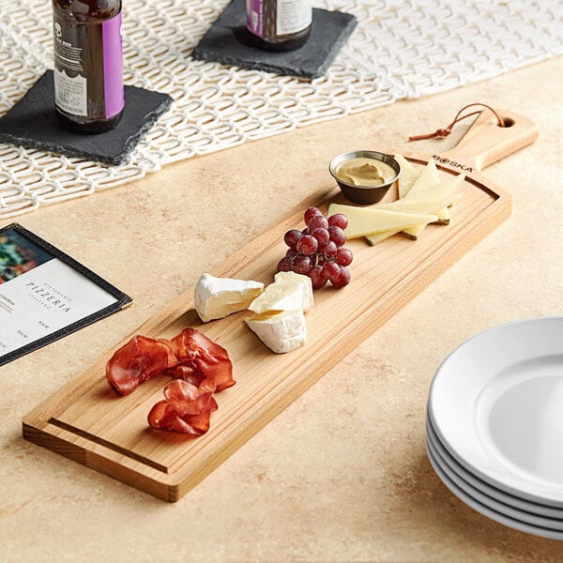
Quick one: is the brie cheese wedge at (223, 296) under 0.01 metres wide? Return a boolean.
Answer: False
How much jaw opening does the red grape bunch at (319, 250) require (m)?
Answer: 0.06 metres.
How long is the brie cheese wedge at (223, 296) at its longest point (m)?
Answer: 0.05 metres.
